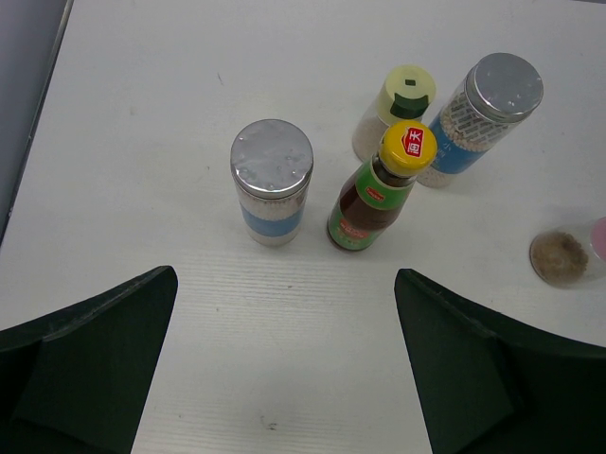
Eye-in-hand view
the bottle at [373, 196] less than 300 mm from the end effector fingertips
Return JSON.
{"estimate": true}
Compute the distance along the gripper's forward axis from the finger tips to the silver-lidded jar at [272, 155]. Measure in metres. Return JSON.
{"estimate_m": 0.116}
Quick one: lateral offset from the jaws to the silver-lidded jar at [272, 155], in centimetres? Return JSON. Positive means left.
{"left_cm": 1.3}
